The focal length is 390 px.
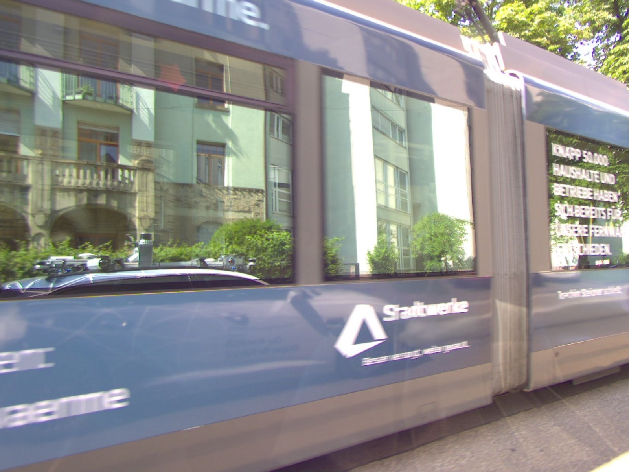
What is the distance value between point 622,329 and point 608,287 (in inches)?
22.1

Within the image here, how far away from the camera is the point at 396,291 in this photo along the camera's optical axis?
255cm

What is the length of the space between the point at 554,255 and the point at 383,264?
190 cm

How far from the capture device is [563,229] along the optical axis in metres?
3.54

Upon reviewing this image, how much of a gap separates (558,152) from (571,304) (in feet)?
4.49

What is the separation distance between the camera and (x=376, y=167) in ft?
10.1

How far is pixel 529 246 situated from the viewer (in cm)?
334

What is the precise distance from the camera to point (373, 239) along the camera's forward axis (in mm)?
2729

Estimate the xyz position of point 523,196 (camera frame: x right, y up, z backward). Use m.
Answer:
(1.83, 0.33, -3.34)

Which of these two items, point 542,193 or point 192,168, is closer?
point 542,193

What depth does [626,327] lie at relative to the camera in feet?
13.4

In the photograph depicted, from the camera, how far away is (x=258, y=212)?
15.5 ft

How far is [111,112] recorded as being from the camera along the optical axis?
3833mm

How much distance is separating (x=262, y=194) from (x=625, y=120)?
421 cm

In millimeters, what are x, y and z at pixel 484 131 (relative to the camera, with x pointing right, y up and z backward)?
(1316, 775, -2969)

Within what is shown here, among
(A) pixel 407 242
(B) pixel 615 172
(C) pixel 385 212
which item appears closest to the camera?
(A) pixel 407 242

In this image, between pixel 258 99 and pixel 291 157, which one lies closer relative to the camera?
pixel 258 99

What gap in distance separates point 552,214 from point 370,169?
5.78 ft

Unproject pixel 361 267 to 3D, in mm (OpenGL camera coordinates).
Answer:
(349, -223, -2841)

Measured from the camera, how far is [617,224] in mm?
4039

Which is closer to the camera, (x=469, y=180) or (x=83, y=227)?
(x=83, y=227)

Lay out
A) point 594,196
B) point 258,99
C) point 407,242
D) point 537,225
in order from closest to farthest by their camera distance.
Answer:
point 258,99 < point 407,242 < point 537,225 < point 594,196

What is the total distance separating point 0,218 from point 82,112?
2.53m
